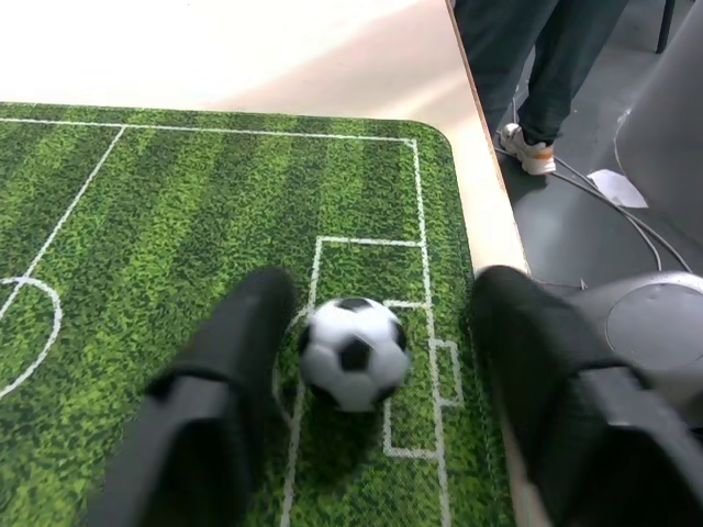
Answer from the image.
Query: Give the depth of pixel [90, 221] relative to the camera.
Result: 13.2 centimetres or so.
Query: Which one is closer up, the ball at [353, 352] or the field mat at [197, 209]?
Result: I'd say the ball.
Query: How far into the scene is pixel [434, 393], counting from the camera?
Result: Somewhere near 9.6 centimetres.
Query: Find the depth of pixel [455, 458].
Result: The depth is 8.7 centimetres.
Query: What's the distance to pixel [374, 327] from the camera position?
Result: It's roughly 9.2 centimetres from the lens.
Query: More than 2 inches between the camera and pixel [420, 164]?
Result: Yes
